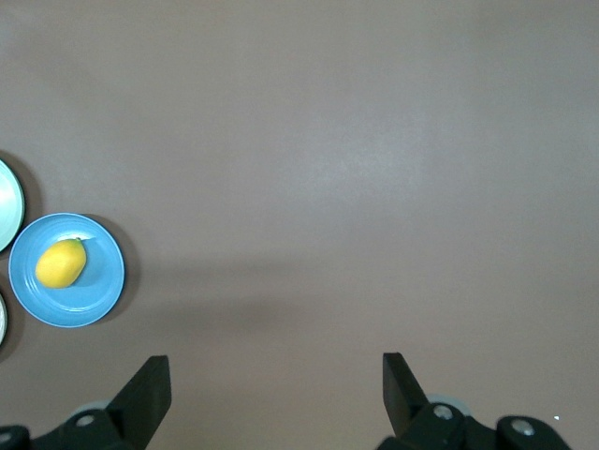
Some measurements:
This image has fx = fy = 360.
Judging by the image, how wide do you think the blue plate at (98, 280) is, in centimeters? 19.4
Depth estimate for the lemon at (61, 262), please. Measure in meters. 0.572
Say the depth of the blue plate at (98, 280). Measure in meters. 0.620
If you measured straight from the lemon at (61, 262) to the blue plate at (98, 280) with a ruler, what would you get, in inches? 2.7
